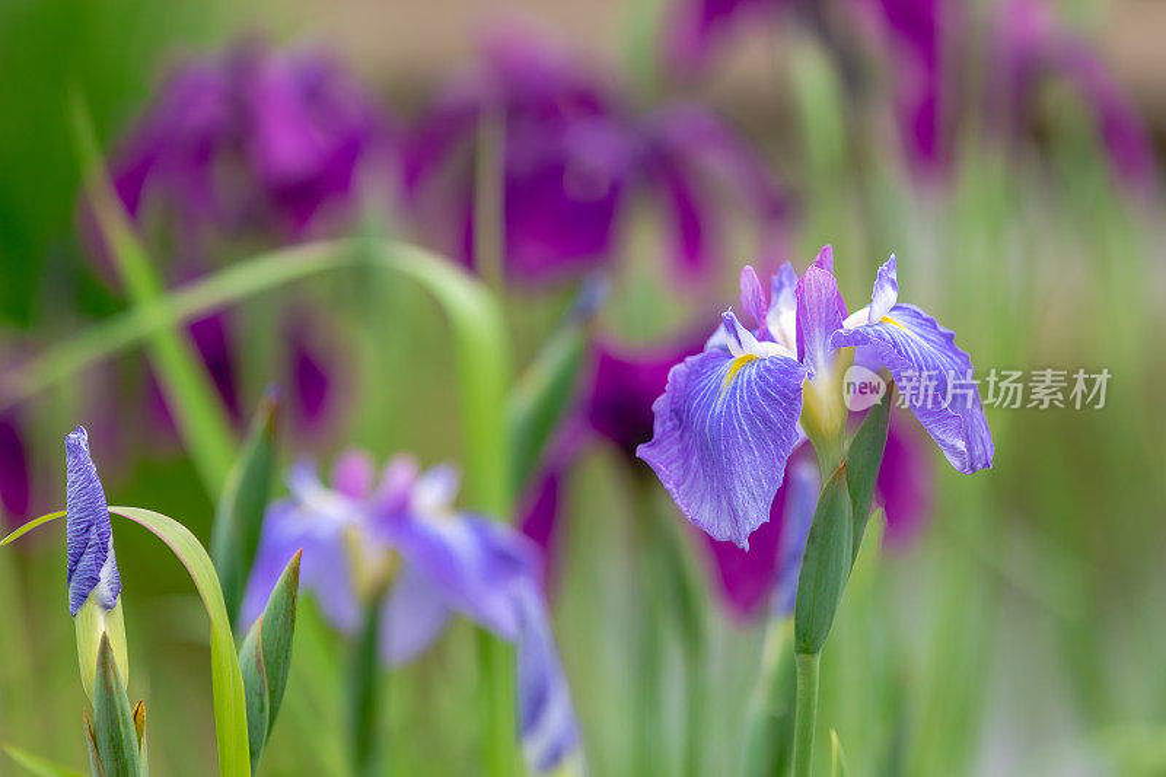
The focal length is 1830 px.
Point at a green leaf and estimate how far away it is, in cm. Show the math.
Location: (165, 340)
Edges: (72, 101), (223, 480)
Size in the image = √((223 − 72)² + (480 − 101)²) = 408 px
Physical size ≈ 15.7 cm
Depth = focal length × physical size / size in the image = 1830 × 15.7 / 408 = 70.4 cm
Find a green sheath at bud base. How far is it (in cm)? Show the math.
Location: (268, 659)
Edges: (251, 767), (298, 551)
Size in the image = √((298 − 251)² + (767 − 551)²) = 221 px
Physical size ≈ 6.0 cm
Depth = focal length × physical size / size in the image = 1830 × 6.0 / 221 = 49.7 cm
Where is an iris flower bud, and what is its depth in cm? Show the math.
Location: (91, 563)
Edges: (79, 426), (91, 700)
Size in the image = √((91 − 79)² + (700 − 426)²) = 274 px
Physical size ≈ 7.1 cm
Depth = focal length × physical size / size in the image = 1830 × 7.1 / 274 = 47.4 cm
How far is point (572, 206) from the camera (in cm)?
90.4
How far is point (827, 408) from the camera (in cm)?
47.4
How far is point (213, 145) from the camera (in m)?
0.899
